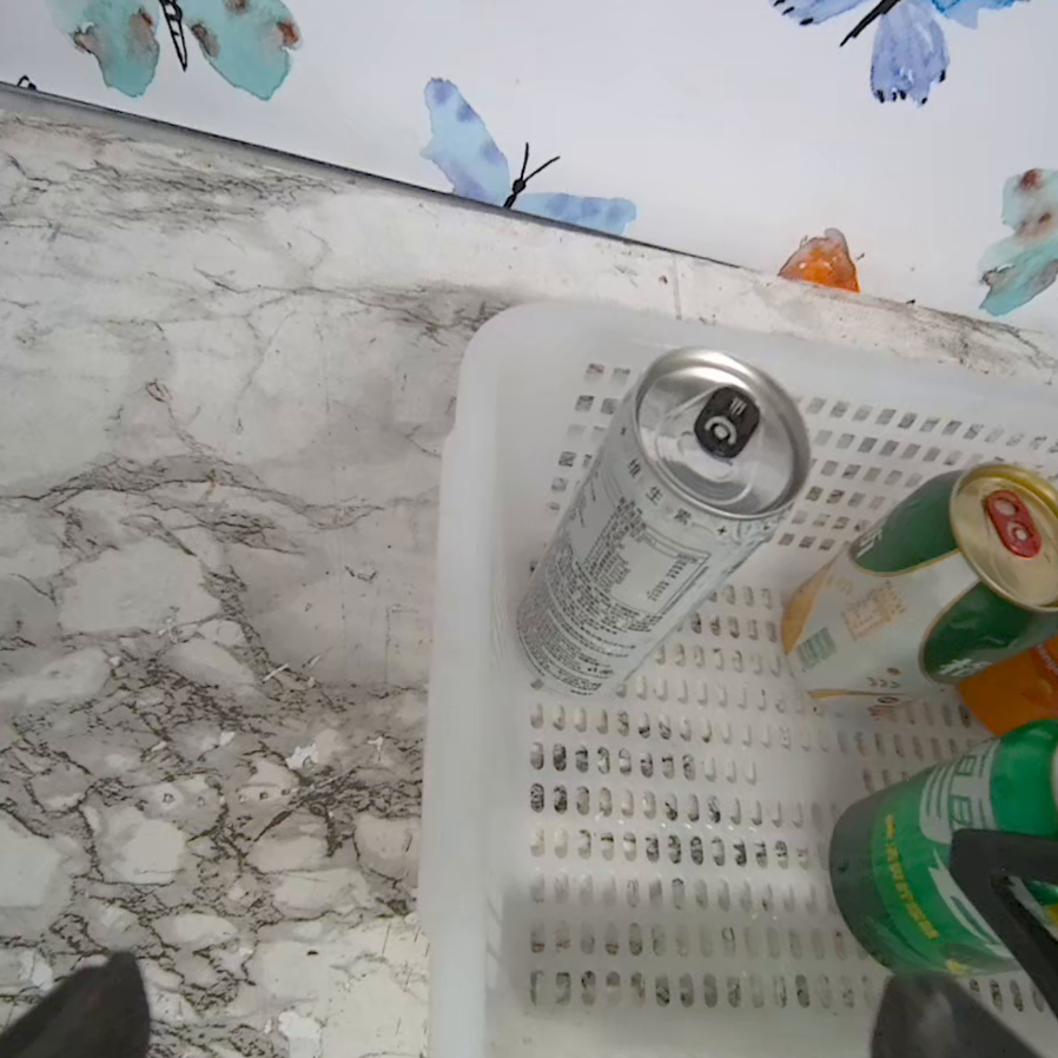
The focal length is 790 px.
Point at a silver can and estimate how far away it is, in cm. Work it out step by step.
Location: (698, 474)
Edges: (583, 481), (730, 574)
Size in pixels = sqrt((730 - 583)**2 + (574 - 481)**2) = 174 px
Real size ~ 5.0 cm
Distance = focal length * real size / size in pixels = 790 * 5.0 / 174 = 22.7 cm
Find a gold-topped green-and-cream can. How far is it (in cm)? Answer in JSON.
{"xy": [964, 577], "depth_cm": 26.5}
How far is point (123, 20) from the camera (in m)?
0.41
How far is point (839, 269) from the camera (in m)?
0.50
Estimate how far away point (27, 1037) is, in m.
0.08
